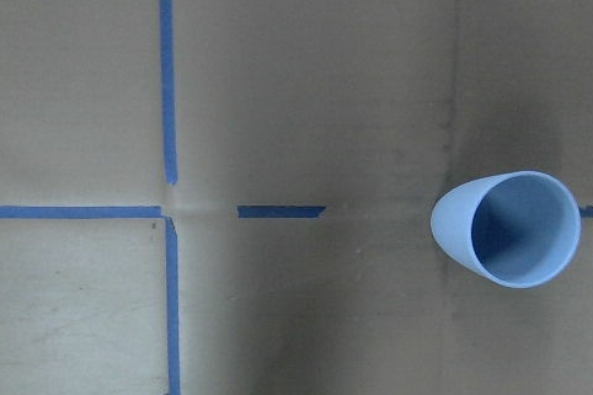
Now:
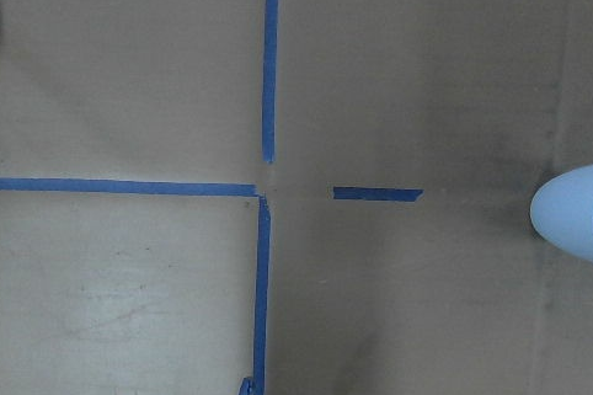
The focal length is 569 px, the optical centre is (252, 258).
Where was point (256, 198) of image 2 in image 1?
[162, 219]
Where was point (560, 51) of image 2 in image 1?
[453, 66]
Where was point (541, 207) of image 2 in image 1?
[439, 220]
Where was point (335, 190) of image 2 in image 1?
[239, 208]
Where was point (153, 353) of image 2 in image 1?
[68, 375]
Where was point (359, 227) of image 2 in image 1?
[266, 244]
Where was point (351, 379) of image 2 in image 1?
[265, 392]
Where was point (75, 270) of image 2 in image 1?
out of view
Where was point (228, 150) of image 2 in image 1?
[132, 173]
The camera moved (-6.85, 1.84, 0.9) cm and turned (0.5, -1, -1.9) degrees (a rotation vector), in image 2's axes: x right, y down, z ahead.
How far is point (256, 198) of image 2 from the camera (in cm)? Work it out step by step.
Same point in image 1: (162, 219)
Lens distortion: small
With the camera's turn undone = (162, 219) rotated by (-0.5, 1, 1.9) degrees = (173, 221)
Shift in x = 173 − 256 = -83 px
Pixels from centre = 173 − 252 = -79 px
Depth = (focal length × move right − pixels from centre × move ahead) / shift = (569 × (-6.85) − (-79) × 0.9) / (-83) = (-3897.65 − (-71.1)) / (-83) = -3826.55 / (-83) = 46.1 cm
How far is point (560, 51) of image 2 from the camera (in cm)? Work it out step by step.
Same point in image 1: (453, 66)
Lens distortion: small
With the camera's turn undone = (453, 66) rotated by (-0.5, 1, 1.9) degrees = (470, 77)
Shift in x = 470 − 560 = -90 px
Pixels from centre = 470 − 252 = 218 px
Depth = (focal length × move right − pixels from centre × move ahead) / shift = (569 × (-6.85) − 218 × 0.9) / (-90) = (-3897.65 − 196.2) / (-90) = -4093.85 / (-90) = 45.5 cm
